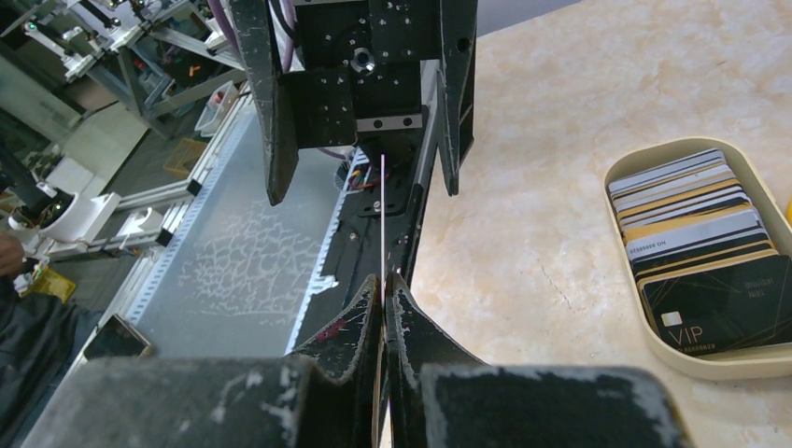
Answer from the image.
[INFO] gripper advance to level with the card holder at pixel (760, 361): 0.9 cm
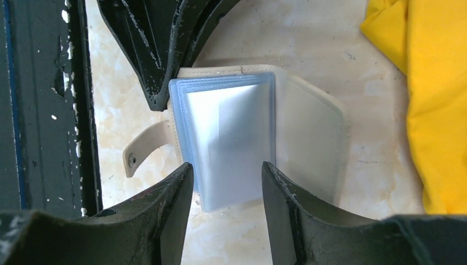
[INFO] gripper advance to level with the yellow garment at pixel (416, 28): 7.1 cm
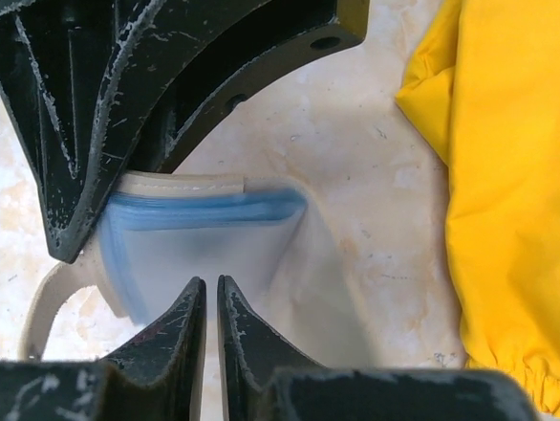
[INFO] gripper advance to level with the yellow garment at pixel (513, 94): 10.4 cm
